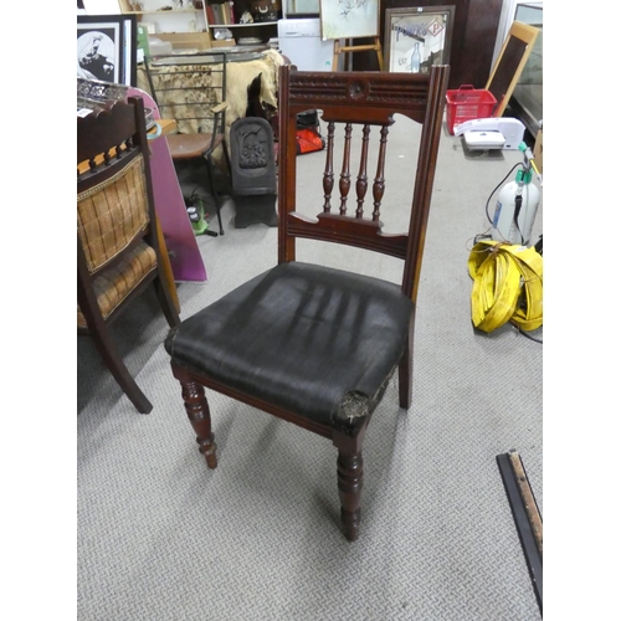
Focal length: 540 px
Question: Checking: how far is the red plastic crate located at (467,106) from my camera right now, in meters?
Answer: 3.90 m

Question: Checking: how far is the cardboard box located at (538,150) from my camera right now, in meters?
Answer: 2.95 m

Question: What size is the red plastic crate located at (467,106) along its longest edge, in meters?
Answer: 0.37 m

